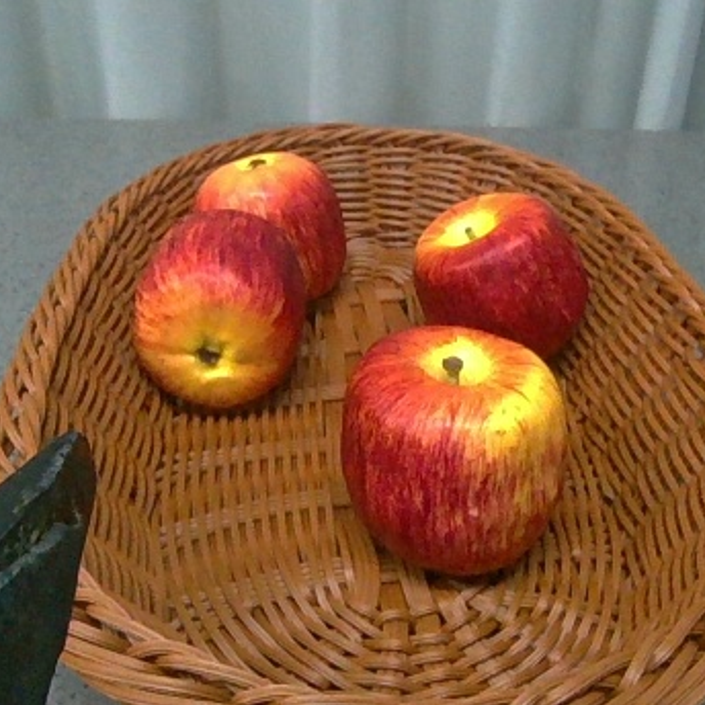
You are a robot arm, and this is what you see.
The TCP, moving up or down in the tool frame to center on the apple basket seen at (x=242, y=617), needs to go 14 centimetres down.
Centering the tool tip on the apple basket seen at (x=242, y=617) calls for a sideways translation of 4 centimetres to the left.
The forward offset of the apple basket seen at (x=242, y=617) from the gripper's fingertips along the gripper's pointing direction is 8 centimetres.
